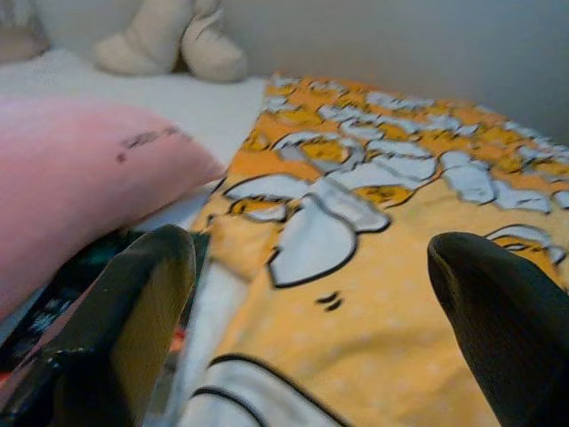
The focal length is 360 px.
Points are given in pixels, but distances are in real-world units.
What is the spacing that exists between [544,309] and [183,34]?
1.22 m

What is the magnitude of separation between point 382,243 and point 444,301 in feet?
0.89

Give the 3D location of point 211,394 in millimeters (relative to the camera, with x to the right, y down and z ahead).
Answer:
(-55, 138, 272)

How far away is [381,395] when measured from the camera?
27.6 centimetres

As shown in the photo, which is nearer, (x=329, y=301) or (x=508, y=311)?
(x=508, y=311)

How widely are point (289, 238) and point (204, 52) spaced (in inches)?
35.71

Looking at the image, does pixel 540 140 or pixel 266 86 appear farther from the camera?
pixel 266 86

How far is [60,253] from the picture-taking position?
0.31 metres

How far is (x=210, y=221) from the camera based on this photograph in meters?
0.43

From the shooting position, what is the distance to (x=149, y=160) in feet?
1.29

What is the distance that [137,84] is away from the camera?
0.99 metres

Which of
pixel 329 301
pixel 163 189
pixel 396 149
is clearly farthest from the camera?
pixel 396 149

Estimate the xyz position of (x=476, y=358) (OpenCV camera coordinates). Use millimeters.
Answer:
(44, 34, 83)

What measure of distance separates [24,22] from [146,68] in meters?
0.44

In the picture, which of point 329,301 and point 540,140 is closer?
point 329,301

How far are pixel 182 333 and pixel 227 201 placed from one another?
21.8 cm

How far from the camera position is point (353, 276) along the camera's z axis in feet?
1.11

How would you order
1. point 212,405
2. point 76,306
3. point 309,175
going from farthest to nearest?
point 309,175 > point 212,405 > point 76,306

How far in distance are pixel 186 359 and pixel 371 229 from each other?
21.5 centimetres

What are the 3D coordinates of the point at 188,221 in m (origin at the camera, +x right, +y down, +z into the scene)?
(-0.119, 0.012, 0.450)

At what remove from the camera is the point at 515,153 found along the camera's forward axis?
80.5cm

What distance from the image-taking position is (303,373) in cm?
28.3

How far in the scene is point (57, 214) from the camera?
29.9 centimetres
